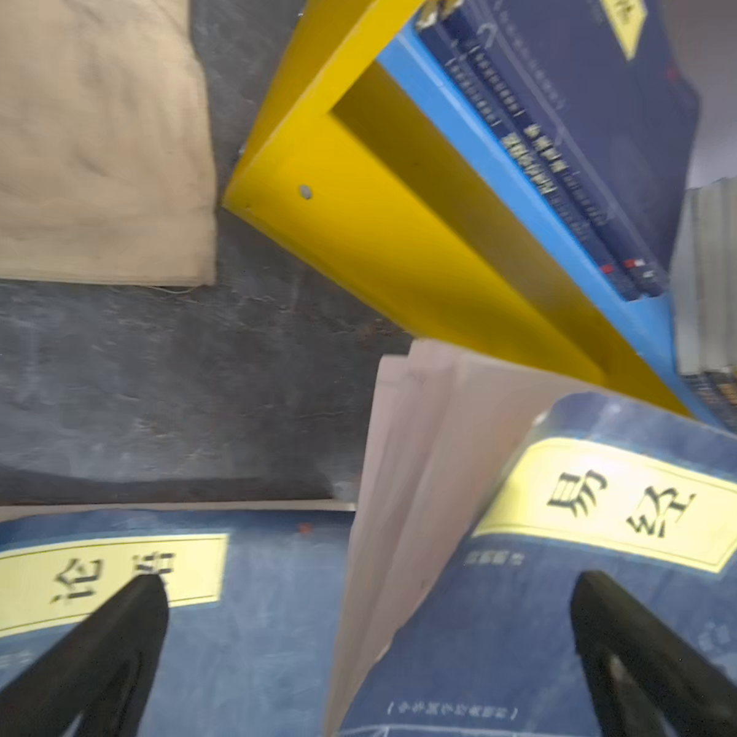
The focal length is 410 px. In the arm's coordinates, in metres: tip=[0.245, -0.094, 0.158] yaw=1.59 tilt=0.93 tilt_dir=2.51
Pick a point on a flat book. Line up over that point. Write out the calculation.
Flat book: at (250, 643)
Going straight down, the gripper lands at: (176, 531)
Error right in the picture ≈ 0.040 m
Error up in the picture ≈ -0.053 m
Picture right, in the arm's axes = (cos(yaw), sin(yaw)) = (cos(1.59), sin(1.59)) = (-0.019, 1.000)
Picture up, in the arm's axes = (-sin(yaw), cos(yaw)) = (-1.000, -0.019)
Move = error right × picture right + error up × picture up = 0.040 × (-0.019, 1.000) + (-0.053) × (-1.000, -0.019) = (0.052, 0.041) m
New position = tip + move = (0.245, -0.094) + (0.052, 0.041) = (0.297, -0.053) m
Length of the move = √(0.052² + 0.041²) = 0.066 m
Lined up before the move (within 0.02 m)? 0.066 ≥ 0.02, so no
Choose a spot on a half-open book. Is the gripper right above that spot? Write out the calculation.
Half-open book: at (658, 575)
Going straight down, the gripper lands at: (176, 531)
Error right in the picture ≈ 0.092 m
Error up in the picture ≈ -0.003 m
Picture right, in the arm's axes = (cos(yaw), sin(yaw)) = (cos(1.59), sin(1.59)) = (-0.019, 1.000)
Picture up, in the arm's axes = (-sin(yaw), cos(yaw)) = (-1.000, -0.019)
Move = error right × picture right + error up × picture up = 0.092 × (-0.019, 1.000) + (-0.003) × (-1.000, -0.019) = (0.001, 0.092) m
New position = tip + move = (0.245, -0.094) + (0.001, 0.092) = (0.246, -0.002) m
Length of the move = √(0.001² + 0.092²) = 0.092 m
Lined up (within 0.02 m)? 0.092 ≥ 0.02, so no
